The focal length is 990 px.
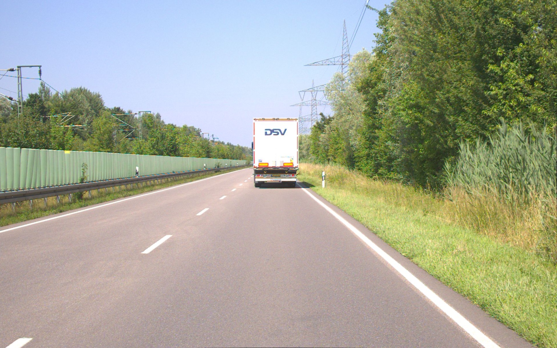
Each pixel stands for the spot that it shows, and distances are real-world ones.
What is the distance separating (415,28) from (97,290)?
101 feet

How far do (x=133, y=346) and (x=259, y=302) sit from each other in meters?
2.74

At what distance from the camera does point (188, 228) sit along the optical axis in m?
21.9

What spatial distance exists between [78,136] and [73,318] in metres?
45.7

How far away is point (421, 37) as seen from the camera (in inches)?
1510

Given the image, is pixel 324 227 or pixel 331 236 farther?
pixel 324 227

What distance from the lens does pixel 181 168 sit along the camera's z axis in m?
73.2

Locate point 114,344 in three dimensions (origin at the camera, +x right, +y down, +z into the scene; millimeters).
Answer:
(-1359, 1446, 8306)

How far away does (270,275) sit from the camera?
1297 cm

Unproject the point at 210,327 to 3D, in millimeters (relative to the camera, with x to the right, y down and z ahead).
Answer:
(-595, 1412, 8971)

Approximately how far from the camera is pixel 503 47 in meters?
31.9

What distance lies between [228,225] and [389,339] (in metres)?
14.5

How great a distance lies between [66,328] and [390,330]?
9.46 ft

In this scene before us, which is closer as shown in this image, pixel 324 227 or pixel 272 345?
pixel 272 345

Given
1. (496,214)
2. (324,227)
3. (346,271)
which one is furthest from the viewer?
(324,227)

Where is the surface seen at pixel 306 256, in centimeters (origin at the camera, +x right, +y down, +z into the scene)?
(46, 132, 1531)

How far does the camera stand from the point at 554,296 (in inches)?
386

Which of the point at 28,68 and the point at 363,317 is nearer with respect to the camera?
the point at 363,317

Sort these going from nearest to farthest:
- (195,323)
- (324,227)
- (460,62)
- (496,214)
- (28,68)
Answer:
(195,323) < (496,214) < (324,227) < (460,62) < (28,68)

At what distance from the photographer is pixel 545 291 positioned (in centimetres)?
1042

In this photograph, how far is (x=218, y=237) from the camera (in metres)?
19.1

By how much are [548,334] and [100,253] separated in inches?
378

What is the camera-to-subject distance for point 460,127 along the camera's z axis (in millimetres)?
36861
